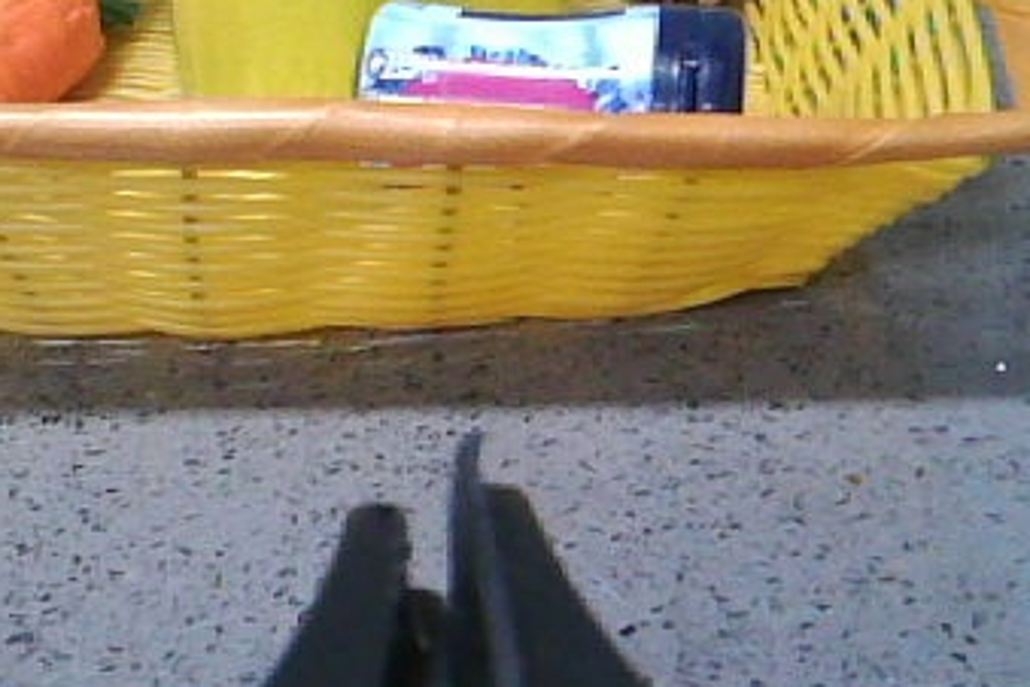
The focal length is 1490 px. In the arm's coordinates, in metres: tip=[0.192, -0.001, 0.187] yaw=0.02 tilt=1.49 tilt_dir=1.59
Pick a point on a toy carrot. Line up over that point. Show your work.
Toy carrot: at (10, 22)
Going straight down, the gripper lands: below the picture
Error right in the picture ≈ -0.110 m
Error up in the picture ≈ 0.271 m
Picture right, in the arm's axes = (cos(yaw), sin(yaw)) = (cos(0.02), sin(0.02)) = (1.000, 0.020)
Picture up, in the arm's axes = (-sin(yaw), cos(yaw)) = (-0.020, 1.000)
Move = error right × picture right + error up × picture up = -0.110 × (1.000, 0.020) + 0.271 × (-0.020, 1.000) = (-0.115, 0.269) m
Goal = tip + move = (0.192, -0.001) + (-0.115, 0.269) = (0.077, 0.268) m
Distance to move = √((-0.115)² + 0.269²) = 0.293 m
Already lined up (within 0.02 m)? 0.293 ≥ 0.02, so no
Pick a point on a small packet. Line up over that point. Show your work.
Small packet: at (548, 59)
Going straight down, the gripper lands: below the picture
Error right in the picture ≈ 0.022 m
Error up in the picture ≈ 0.193 m
Picture right, in the arm's axes = (cos(yaw), sin(yaw)) = (cos(0.02), sin(0.02)) = (1.000, 0.020)
Picture up, in the arm's axes = (-sin(yaw), cos(yaw)) = (-0.020, 1.000)
Move = error right × picture right + error up × picture up = 0.022 × (1.000, 0.020) + 0.193 × (-0.020, 1.000) = (0.018, 0.193) m
Goal = tip + move = (0.192, -0.001) + (0.018, 0.193) = (0.210, 0.192) m
Distance to move = √(0.018² + 0.193²) = 0.194 m
Already lined up (within 0.02 m)? 0.194 ≥ 0.02, so no
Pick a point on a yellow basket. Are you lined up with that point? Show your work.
Yellow basket: at (302, 214)
Going straight down, the gripper lands: below the picture
Error right in the picture ≈ -0.026 m
Error up in the picture ≈ 0.144 m
Picture right, in the arm's axes = (cos(yaw), sin(yaw)) = (cos(0.02), sin(0.02)) = (1.000, 0.020)
Picture up, in the arm's axes = (-sin(yaw), cos(yaw)) = (-0.020, 1.000)
Move = error right × picture right + error up × picture up = -0.026 × (1.000, 0.020) + 0.144 × (-0.020, 1.000) = (-0.029, 0.143) m
Goal = tip + move = (0.192, -0.001) + (-0.029, 0.143) = (0.163, 0.142) m
Distance to move = √((-0.029)² + 0.143²) = 0.146 m
Lined up (within 0.02 m)? 0.146 ≥ 0.02, so no
